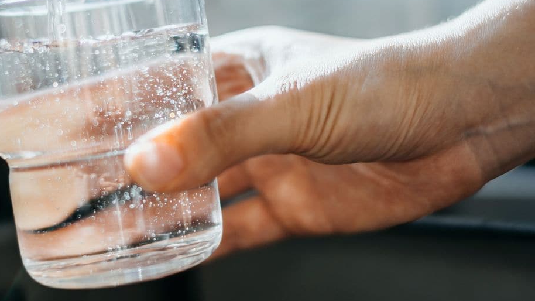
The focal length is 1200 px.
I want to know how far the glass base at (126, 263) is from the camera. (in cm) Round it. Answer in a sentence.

Measured from the camera, the glass base at (126, 263) is 39 cm away.

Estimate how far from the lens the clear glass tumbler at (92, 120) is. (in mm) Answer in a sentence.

In camera coordinates, the clear glass tumbler at (92, 120) has a depth of 381 mm.

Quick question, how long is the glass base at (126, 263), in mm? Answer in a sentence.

Physically, the glass base at (126, 263) is about 61 mm in length.

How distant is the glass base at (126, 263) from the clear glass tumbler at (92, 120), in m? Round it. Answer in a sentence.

Between the clear glass tumbler at (92, 120) and the glass base at (126, 263), the distance is 0.05 m.

